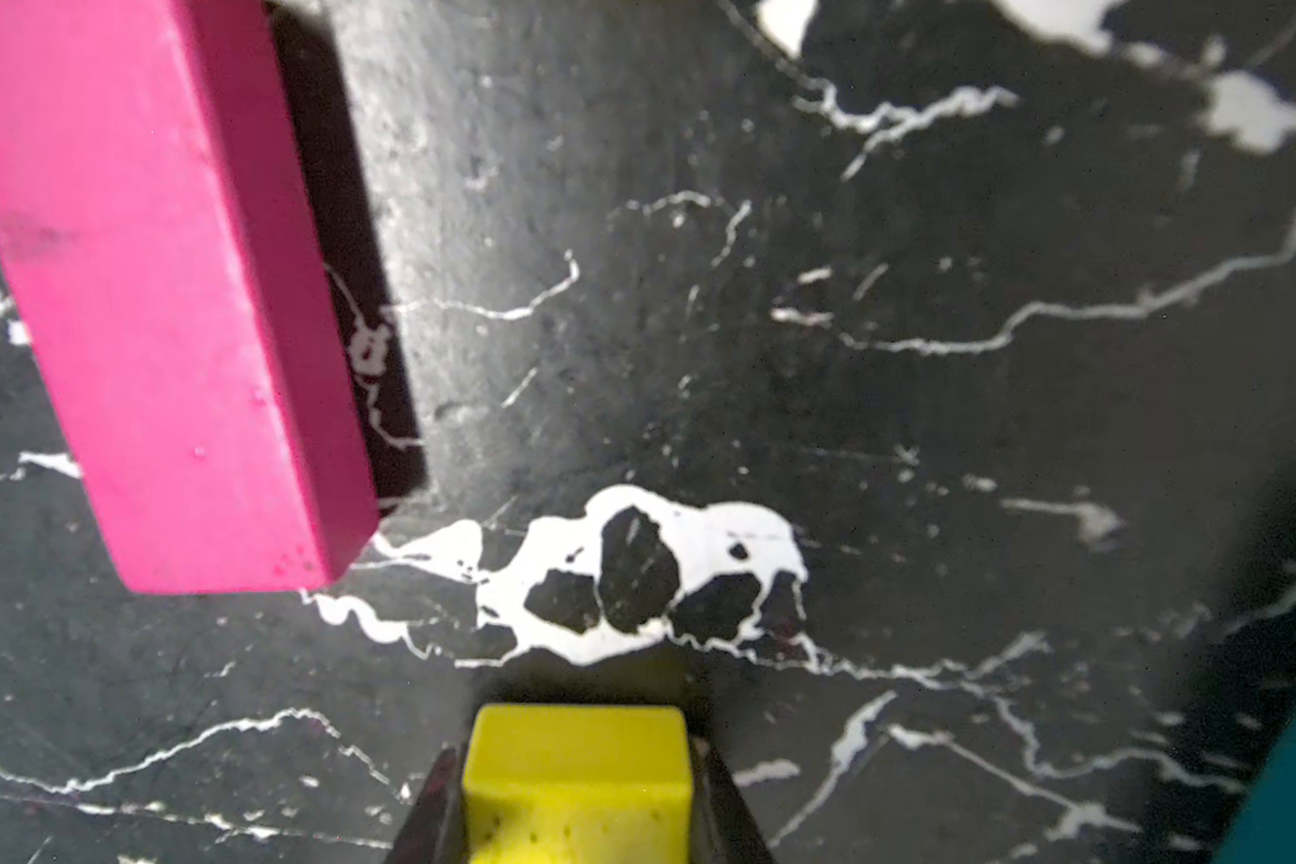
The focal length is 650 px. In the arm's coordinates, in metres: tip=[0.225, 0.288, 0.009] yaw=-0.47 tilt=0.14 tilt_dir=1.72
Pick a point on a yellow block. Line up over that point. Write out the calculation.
Yellow block: pixel (577, 786)
Going straight down, the gripper lands at: (592, 780)
Gap right in the image ≈ -0.001 m
Gap up in the image ≈ 0.013 m
Image right, in the arm's axes = (cos(yaw), sin(yaw)) = (cos(-0.47), sin(-0.47)) = (0.892, -0.453)
Image up, in the arm's axes = (-sin(yaw), cos(yaw)) = (0.453, 0.892)
Move = gap right × image right + gap up × image up = -0.001 × (0.892, -0.453) + 0.013 × (0.453, 0.892) = (0.005, 0.012) m
New position = tip + move = (0.225, 0.288) + (0.005, 0.012) = (0.230, 0.300) m
Distance to move = √(0.005² + 0.012²) = 0.013 m
Lined up before the move (within 0.02 m)? 0.013 < 0.02, so yes
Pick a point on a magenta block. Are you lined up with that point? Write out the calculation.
Magenta block: pixel (146, 272)
Going straight down, the gripper lands at: (592, 780)
Gap right in the image ≈ -0.044 m
Gap up in the image ≈ 0.069 m
Image right, in the arm's axes = (cos(yaw), sin(yaw)) = (cos(-0.47), sin(-0.47)) = (0.892, -0.453)
Image up, in the arm's axes = (-sin(yaw), cos(yaw)) = (0.453, 0.892)
Move = gap right × image right + gap up × image up = -0.044 × (0.892, -0.453) + 0.069 × (0.453, 0.892) = (-0.008, 0.081) m
New position = tip + move = (0.225, 0.288) + (-0.008, 0.081) = (0.217, 0.369) m
Distance to move = √((-0.008)² + 0.081²) = 0.081 m
Lined up (within 0.02 m)? 0.081 ≥ 0.02, so no
